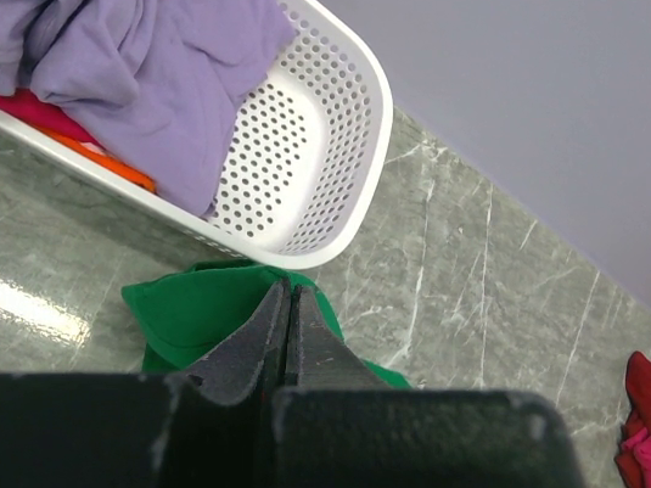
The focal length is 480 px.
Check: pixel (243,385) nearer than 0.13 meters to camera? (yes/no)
yes
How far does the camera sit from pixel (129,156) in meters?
0.303 meters
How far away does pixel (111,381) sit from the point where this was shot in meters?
0.034 meters
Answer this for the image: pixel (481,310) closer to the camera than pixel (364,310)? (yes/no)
no
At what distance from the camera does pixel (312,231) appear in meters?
0.413 meters
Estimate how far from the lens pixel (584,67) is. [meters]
0.453 meters
